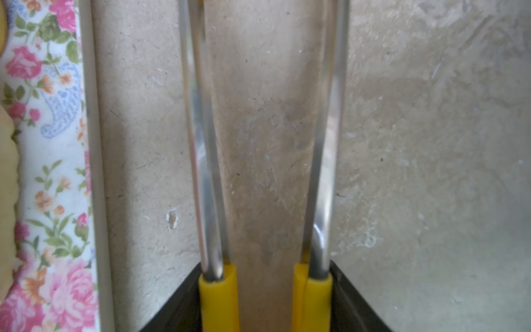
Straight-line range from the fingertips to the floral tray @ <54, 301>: 10.9 cm.
